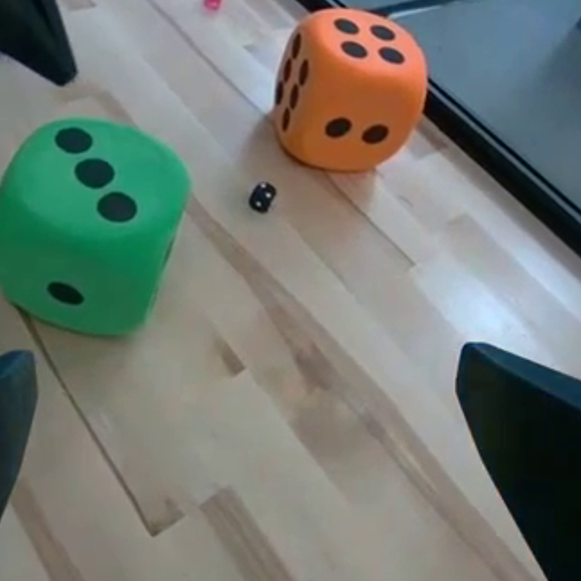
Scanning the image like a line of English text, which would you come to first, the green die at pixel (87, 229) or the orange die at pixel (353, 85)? the green die
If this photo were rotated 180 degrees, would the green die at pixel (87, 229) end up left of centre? no
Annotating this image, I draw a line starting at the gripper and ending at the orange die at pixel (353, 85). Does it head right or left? right
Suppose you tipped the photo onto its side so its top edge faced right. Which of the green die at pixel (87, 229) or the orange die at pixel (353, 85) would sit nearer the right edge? the orange die
